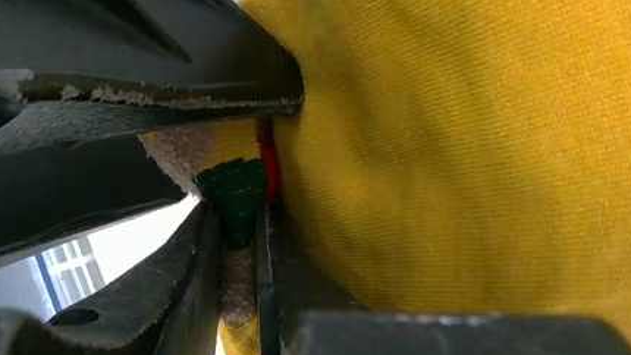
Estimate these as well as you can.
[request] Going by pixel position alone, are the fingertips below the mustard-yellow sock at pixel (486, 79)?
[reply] yes
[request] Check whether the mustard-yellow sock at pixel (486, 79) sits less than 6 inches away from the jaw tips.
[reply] yes
